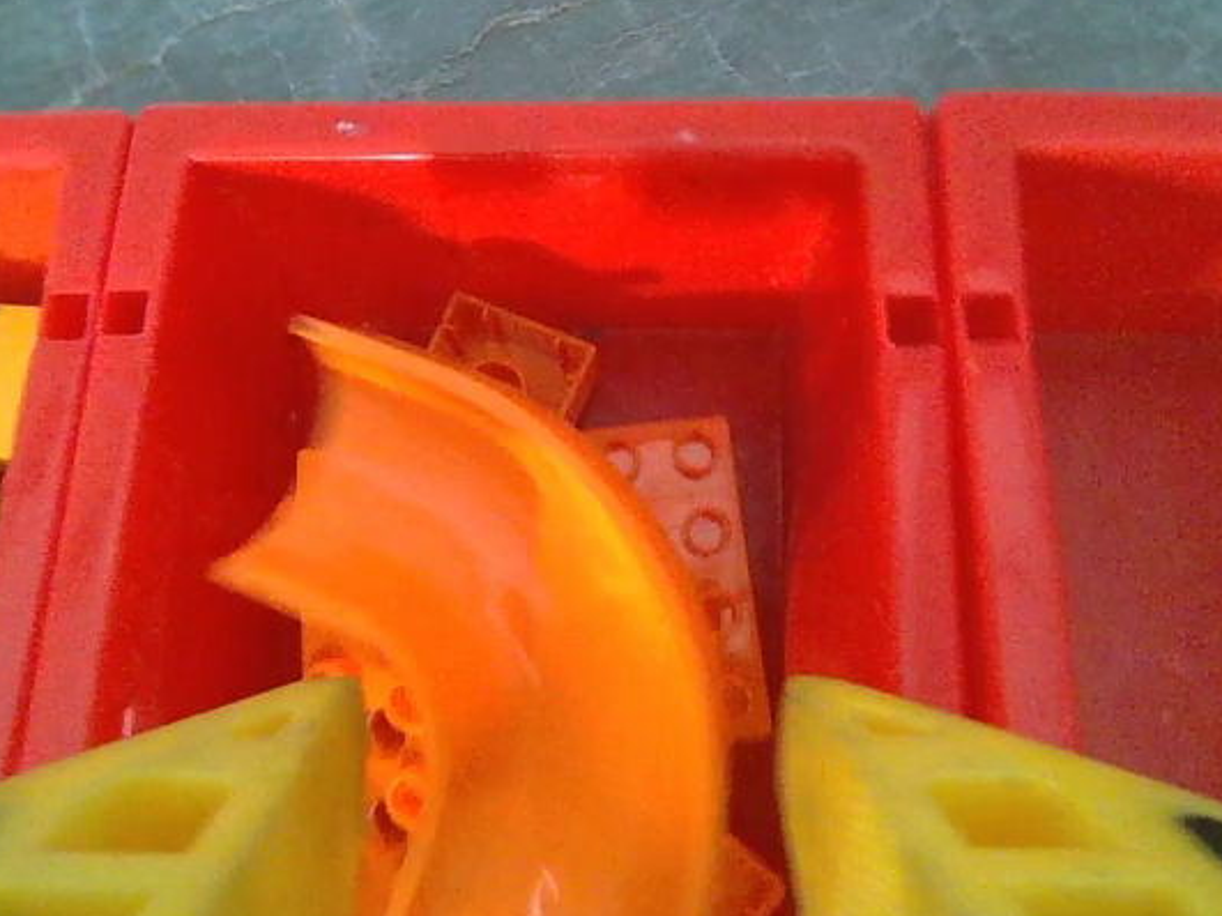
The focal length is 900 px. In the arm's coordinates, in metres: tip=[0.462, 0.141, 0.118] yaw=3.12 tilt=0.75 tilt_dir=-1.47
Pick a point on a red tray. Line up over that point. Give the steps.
Red tray: at (1124, 231)
Spot straight below the gripper: (599, 706)
Offset right in the picture ≈ 0.083 m
Offset up in the picture ≈ 0.071 m
Picture right, in the arm's axes = (cos(yaw), sin(yaw)) = (cos(3.12), sin(3.12)) = (-1.000, 0.022)
Picture up, in the arm's axes = (-sin(yaw), cos(yaw)) = (-0.022, -1.000)
Move = offset right × picture right + offset up × picture up = 0.083 × (-1.000, 0.022) + 0.071 × (-0.022, -1.000) = (-0.085, -0.069) m
New position = tip + move = (0.462, 0.141) + (-0.085, -0.069) = (0.377, 0.072) m
Length of the move = √((-0.085)² + (-0.069)²) = 0.109 m
Lined up to begin with (within 0.02 m)? 0.109 ≥ 0.02, so no
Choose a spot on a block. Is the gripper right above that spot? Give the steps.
Block: at (505, 346)
Spot straight below the gripper: (599, 706)
Offset right in the picture ≈ -0.023 m
Offset up in the picture ≈ 0.067 m
Picture right, in the arm's axes = (cos(yaw), sin(yaw)) = (cos(3.12), sin(3.12)) = (-1.000, 0.022)
Picture up, in the arm's axes = (-sin(yaw), cos(yaw)) = (-0.022, -1.000)
Move = offset right × picture right + offset up × picture up = -0.023 × (-1.000, 0.022) + 0.067 × (-0.022, -1.000) = (0.022, -0.068) m
New position = tip + move = (0.462, 0.141) + (0.022, -0.068) = (0.484, 0.073) m
Length of the move = √(0.022² + (-0.068)²) = 0.071 m
Lined up (within 0.02 m)? 0.071 ≥ 0.02, so no
